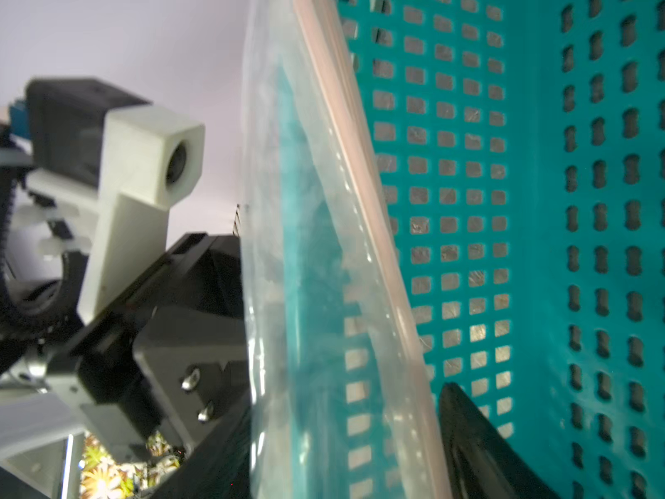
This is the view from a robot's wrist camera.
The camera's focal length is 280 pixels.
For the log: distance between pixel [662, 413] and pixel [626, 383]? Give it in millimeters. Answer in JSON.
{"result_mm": 11}
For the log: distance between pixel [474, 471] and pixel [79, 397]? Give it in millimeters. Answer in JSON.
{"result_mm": 145}
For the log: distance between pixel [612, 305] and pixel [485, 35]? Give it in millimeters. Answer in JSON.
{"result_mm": 115}
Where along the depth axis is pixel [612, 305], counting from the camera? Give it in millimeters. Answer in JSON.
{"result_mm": 97}
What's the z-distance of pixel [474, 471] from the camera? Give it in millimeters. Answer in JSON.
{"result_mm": 71}
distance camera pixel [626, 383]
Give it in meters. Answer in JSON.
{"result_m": 0.095}
